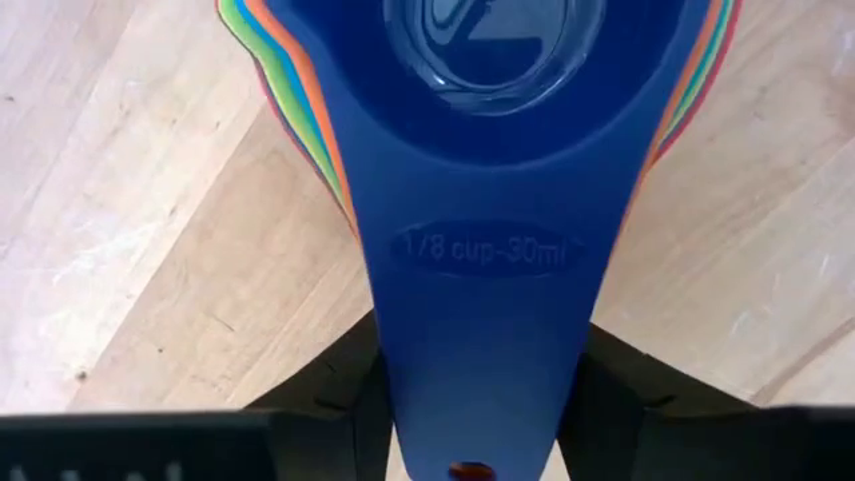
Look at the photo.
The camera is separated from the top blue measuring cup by 6 cm.
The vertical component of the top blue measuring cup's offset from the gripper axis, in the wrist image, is 3 cm up.
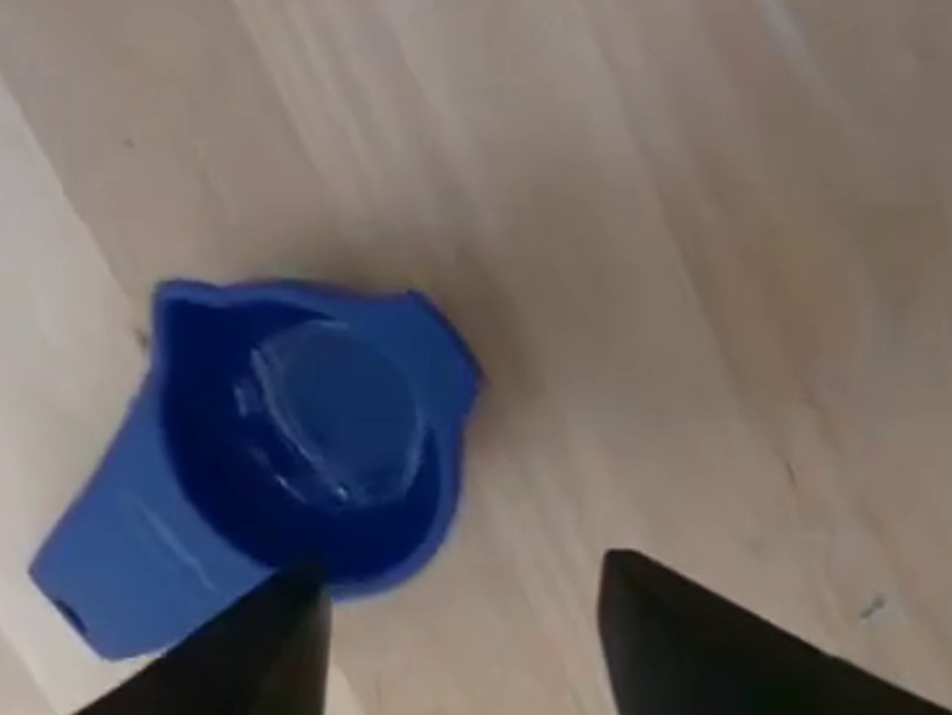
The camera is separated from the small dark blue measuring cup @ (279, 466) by 14 cm.
